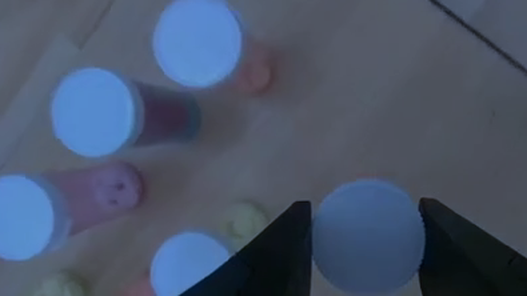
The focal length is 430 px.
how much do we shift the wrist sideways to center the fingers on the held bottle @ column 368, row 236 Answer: right: 0.1 cm
